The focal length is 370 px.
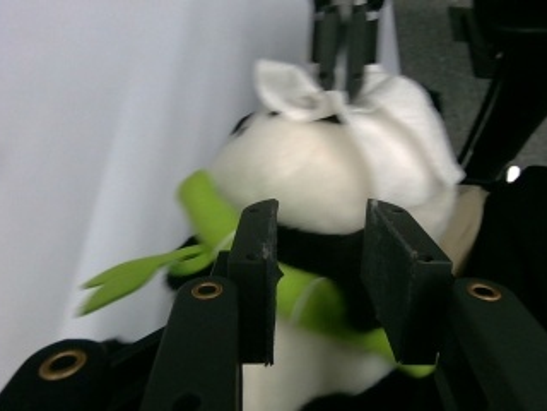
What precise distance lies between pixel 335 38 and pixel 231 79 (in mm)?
175

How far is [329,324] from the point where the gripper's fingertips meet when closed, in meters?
0.029

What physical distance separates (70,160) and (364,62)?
0.231 metres

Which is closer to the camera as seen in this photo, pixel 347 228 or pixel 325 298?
pixel 325 298

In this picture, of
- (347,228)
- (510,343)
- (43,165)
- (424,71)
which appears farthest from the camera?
(424,71)

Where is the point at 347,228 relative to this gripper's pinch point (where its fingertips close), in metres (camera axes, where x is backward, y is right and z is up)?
(-0.038, 0.016, -0.002)

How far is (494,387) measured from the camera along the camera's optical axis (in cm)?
5.1

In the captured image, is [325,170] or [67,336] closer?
[325,170]

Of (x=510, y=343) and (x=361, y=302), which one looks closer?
(x=510, y=343)

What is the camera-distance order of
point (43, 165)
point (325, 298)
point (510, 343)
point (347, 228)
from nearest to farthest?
point (510, 343), point (325, 298), point (347, 228), point (43, 165)

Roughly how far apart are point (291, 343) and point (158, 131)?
0.230 m

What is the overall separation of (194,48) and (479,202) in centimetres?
33.6

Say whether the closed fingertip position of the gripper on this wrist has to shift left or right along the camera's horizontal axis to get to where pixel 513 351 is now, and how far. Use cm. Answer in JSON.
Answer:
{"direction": "right", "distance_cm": 2.1}

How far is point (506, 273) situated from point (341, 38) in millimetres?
291

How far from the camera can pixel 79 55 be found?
32.6 cm

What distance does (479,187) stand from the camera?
16.79 inches

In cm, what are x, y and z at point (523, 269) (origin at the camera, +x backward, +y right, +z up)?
(-33.0, 23.1, -5.9)

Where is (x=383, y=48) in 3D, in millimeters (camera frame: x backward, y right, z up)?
(-334, 101, 143)

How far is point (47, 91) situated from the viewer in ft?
1.017

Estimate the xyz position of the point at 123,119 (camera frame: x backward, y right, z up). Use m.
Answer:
(-0.301, -0.119, 0.069)

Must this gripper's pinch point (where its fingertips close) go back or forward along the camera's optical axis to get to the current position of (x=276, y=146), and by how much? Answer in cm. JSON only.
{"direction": "forward", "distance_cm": 4.4}

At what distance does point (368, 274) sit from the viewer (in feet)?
0.321

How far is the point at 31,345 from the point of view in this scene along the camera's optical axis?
9.24 inches

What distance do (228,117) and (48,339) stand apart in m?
0.199

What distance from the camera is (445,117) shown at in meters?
1.139

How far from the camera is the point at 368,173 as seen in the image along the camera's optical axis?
0.149 m

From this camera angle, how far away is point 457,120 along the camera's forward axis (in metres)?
1.133
